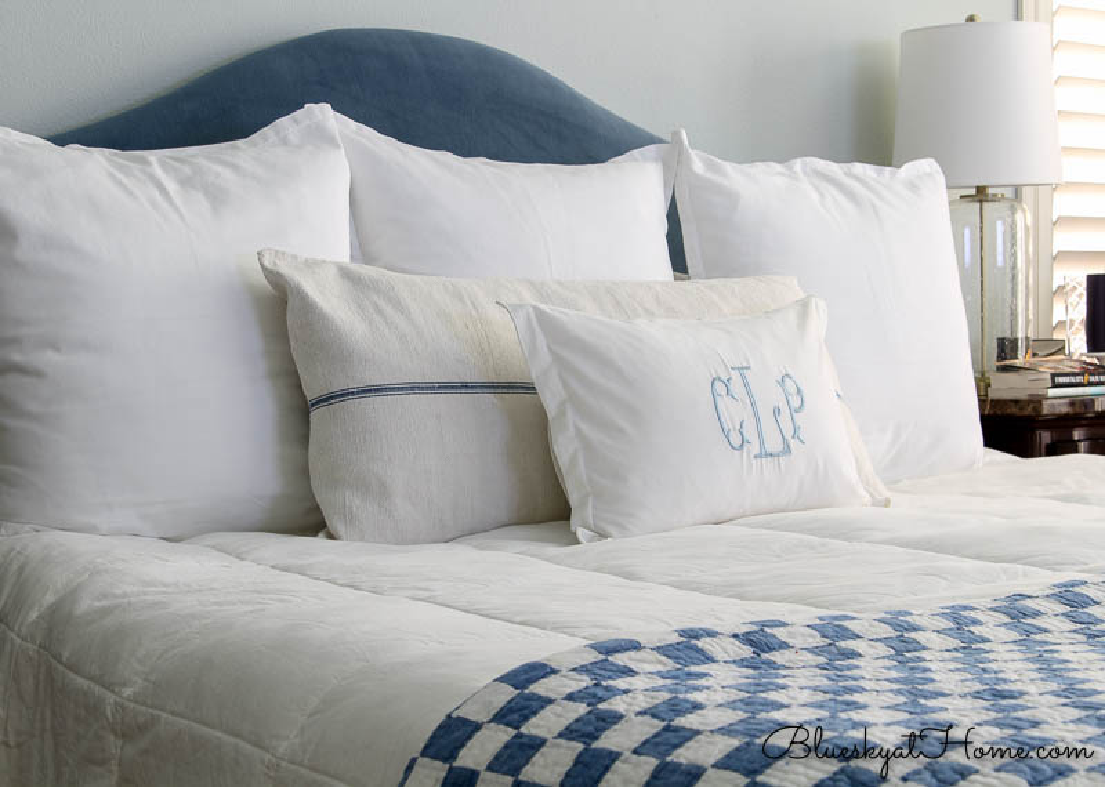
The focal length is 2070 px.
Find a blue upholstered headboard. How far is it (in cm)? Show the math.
Pixel: (384, 101)
Endpoints: (58, 134), (655, 140)
Apparent span = √((655 - 58)² + (140 - 134)²) = 597 px
True span ≈ 114.1 cm
Distance = focal length × true span / apparent span = 2070 × 114.1 / 597 = 395.6 cm
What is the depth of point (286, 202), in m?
3.439
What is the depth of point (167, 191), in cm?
333.8
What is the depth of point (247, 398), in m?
3.311
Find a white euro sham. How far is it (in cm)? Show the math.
Pixel: (859, 287)
Endpoints: (680, 133), (981, 459)
Apparent span = √((981 - 680)² + (459 - 133)²) = 444 px
True span ≈ 85.4 cm
Distance = focal length × true span / apparent span = 2070 × 85.4 / 444 = 398.1 cm
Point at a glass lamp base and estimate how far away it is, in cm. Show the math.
Pixel: (993, 276)
Endpoints: (981, 391), (988, 189)
Apparent span = √((988 - 981)² + (391 - 189)²) = 202 px
True span ≈ 46.9 cm
Distance = focal length × true span / apparent span = 2070 × 46.9 / 202 = 480.6 cm
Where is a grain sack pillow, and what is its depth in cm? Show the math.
Pixel: (446, 388)
Endpoints: (314, 425), (799, 293)
Apparent span = √((799 - 314)² + (425 - 293)²) = 503 px
True span ≈ 79.7 cm
Distance = focal length × true span / apparent span = 2070 × 79.7 / 503 = 328.0 cm
